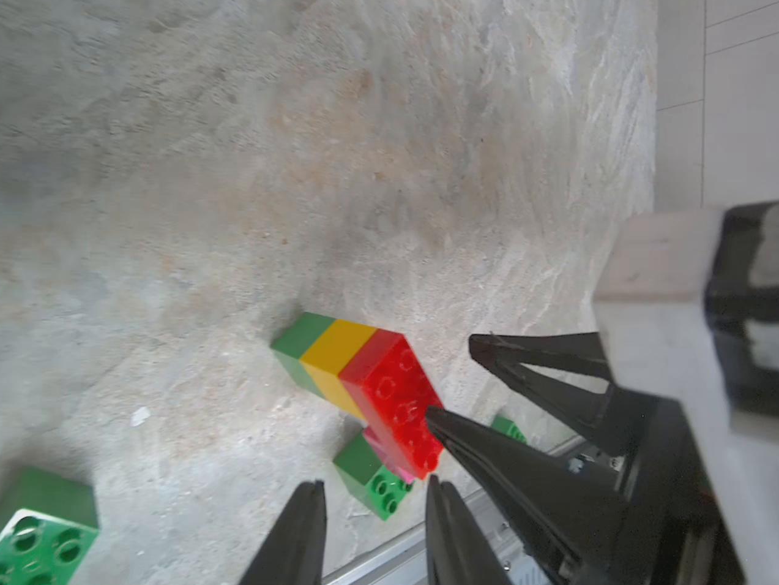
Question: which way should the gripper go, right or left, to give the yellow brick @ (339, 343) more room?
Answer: Right.

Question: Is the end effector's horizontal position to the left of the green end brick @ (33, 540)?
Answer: No.

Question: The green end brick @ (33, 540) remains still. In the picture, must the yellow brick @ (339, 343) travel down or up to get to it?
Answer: Down.

